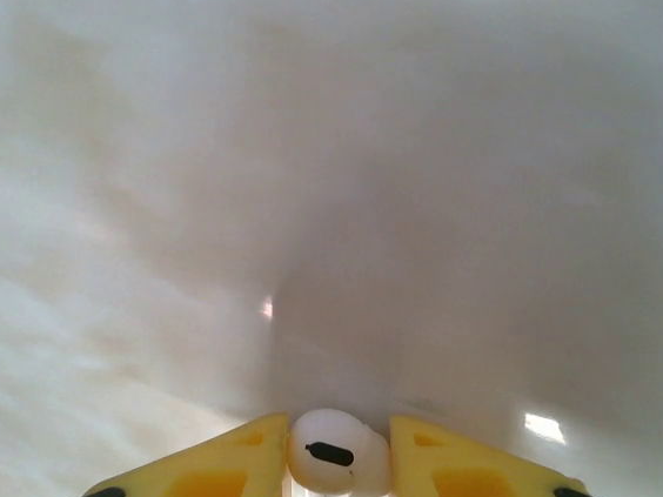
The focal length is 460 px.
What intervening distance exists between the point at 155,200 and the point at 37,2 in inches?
1.57

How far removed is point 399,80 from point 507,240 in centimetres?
3.1

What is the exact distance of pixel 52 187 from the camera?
0.09m

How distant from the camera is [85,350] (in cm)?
10.4

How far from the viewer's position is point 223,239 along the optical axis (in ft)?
0.29

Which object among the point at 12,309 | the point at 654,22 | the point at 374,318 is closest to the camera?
the point at 654,22

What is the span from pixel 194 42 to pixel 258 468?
0.07 metres

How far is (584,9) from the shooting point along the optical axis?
66 mm

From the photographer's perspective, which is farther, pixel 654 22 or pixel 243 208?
pixel 243 208

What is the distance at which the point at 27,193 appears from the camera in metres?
0.10

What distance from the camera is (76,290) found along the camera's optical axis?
10.0 cm

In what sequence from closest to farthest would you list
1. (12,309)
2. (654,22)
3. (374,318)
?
1. (654,22)
2. (374,318)
3. (12,309)

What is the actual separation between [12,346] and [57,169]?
4.7 cm

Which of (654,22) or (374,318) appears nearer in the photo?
(654,22)

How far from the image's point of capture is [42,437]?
0.378 ft

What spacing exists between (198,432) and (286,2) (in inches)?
3.49

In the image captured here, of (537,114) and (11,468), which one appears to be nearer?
(537,114)

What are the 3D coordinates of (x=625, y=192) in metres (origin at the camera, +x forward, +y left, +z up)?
(0.071, -0.046, 0.009)

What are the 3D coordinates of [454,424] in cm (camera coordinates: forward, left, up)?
(8.8, -2.4, -3.4)

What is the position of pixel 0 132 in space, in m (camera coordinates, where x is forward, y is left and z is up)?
(0.094, 0.066, 0.023)

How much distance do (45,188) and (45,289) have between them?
0.02 meters

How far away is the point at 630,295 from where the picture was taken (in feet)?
0.24

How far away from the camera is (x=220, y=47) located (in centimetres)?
7.9
